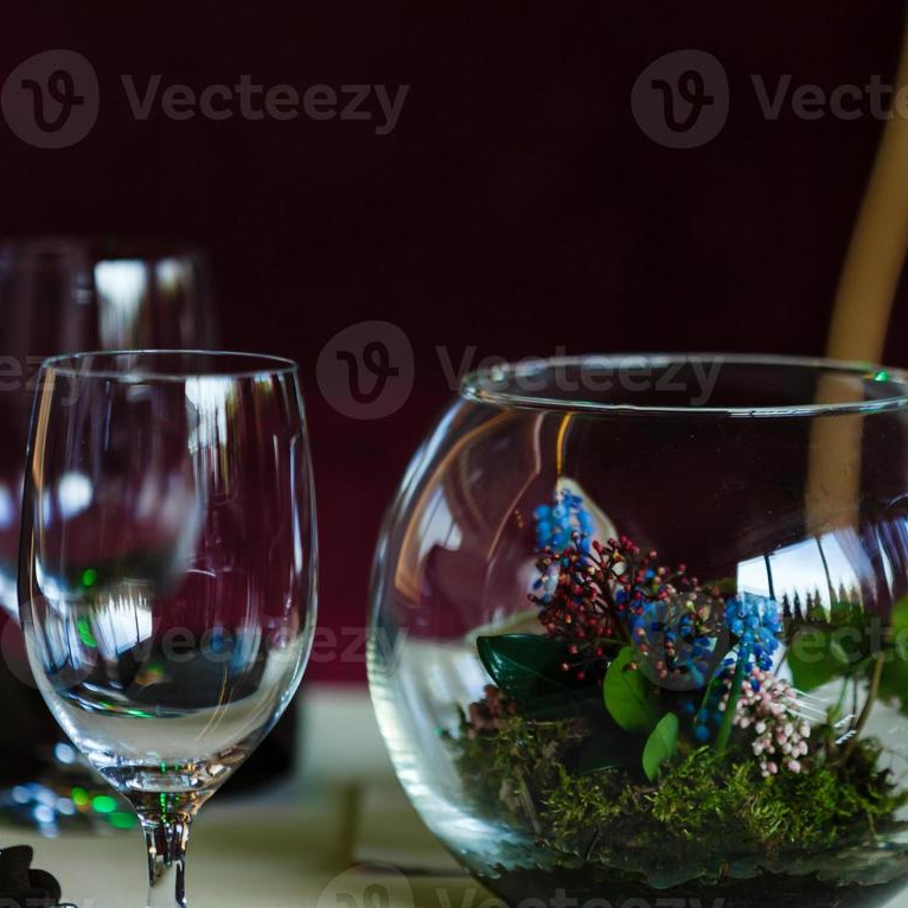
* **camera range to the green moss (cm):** 84.5
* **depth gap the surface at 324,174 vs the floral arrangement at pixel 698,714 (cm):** 70.6
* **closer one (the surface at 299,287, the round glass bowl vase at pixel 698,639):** round glass bowl vase at pixel 698,639
